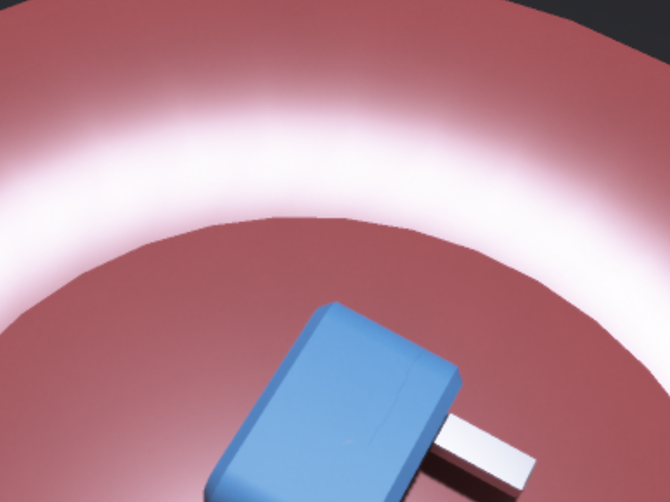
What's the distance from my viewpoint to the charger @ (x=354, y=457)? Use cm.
around 17.2 cm
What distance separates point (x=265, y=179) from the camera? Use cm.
around 21.6 cm
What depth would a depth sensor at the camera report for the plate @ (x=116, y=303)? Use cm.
around 20.1 cm
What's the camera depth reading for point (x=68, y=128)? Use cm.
around 21.1 cm
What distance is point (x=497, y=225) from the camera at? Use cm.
around 21.7 cm
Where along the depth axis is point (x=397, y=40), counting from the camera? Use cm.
around 23.0 cm
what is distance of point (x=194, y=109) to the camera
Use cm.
around 21.8 cm
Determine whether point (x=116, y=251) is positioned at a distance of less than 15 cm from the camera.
no
